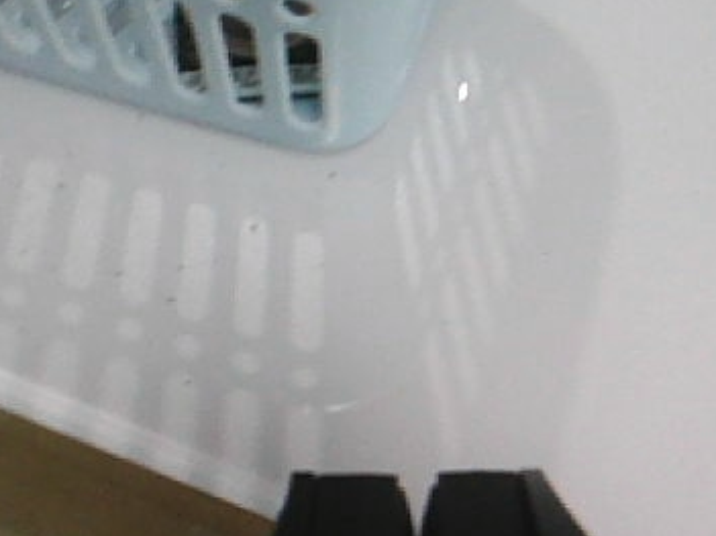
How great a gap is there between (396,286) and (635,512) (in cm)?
10.6

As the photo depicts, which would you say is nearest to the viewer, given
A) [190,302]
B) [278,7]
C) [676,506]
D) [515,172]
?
[278,7]

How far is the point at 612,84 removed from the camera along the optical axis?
1.231ft

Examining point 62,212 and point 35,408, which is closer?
point 35,408

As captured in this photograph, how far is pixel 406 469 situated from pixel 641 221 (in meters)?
0.123

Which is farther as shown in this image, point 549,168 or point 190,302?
point 549,168

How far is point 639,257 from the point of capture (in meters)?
0.346

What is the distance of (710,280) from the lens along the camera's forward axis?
343 millimetres

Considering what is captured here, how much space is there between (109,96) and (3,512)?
845 mm

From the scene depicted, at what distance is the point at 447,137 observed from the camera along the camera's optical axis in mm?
364

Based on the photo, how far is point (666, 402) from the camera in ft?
1.063

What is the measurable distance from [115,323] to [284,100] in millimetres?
91

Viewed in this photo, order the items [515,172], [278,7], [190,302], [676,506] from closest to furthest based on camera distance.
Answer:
[278,7] < [676,506] < [190,302] < [515,172]

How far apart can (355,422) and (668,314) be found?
11.2 cm

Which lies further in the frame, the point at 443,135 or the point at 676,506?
the point at 443,135

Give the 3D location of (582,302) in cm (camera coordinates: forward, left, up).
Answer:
(33.8, -7.6, -1.2)

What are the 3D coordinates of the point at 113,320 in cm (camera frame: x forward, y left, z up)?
(33.2, 8.0, -1.7)

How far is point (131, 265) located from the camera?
1.117 feet

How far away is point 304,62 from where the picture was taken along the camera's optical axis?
1.118 ft

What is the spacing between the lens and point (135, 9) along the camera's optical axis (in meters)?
0.294

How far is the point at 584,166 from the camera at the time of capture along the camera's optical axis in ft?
1.184

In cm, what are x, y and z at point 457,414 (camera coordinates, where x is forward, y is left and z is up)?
(32.2, -3.2, -4.7)

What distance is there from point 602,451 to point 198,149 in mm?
173
